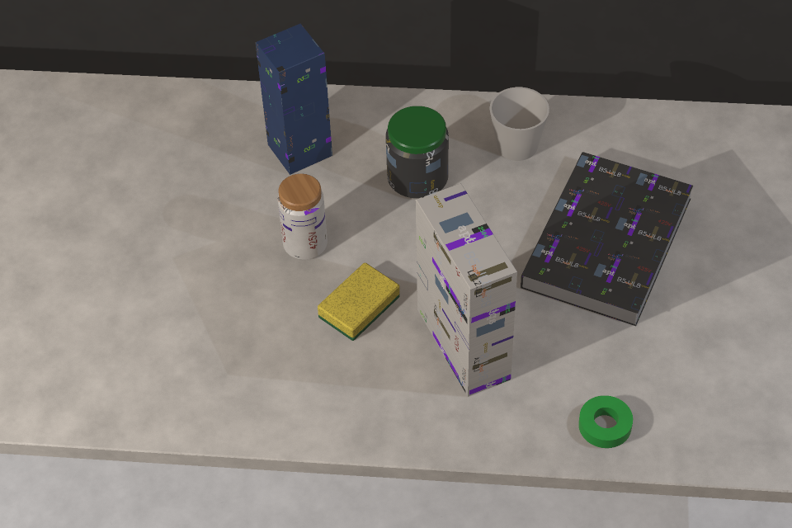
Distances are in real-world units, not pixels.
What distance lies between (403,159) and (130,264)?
0.412 meters

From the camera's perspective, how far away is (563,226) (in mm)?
2317

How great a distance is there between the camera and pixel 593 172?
2378 mm

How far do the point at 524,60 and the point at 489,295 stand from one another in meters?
0.807

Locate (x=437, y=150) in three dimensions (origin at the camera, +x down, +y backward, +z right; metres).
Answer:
(-0.160, -2.325, 0.059)

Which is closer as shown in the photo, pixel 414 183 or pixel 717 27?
pixel 414 183

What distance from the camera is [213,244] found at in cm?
234.9

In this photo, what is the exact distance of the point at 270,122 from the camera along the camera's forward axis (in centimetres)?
240.1

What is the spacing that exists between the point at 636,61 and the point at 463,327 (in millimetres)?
813

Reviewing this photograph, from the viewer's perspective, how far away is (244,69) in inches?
110.36

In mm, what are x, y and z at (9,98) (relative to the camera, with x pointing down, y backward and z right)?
(-254, -2535, -595)

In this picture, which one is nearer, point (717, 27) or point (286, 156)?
point (286, 156)

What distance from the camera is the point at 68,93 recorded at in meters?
2.539

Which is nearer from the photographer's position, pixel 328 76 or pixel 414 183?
pixel 414 183

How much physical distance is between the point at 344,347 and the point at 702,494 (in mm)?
512

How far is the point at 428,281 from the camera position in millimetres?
2163

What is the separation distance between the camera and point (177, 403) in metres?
2.184
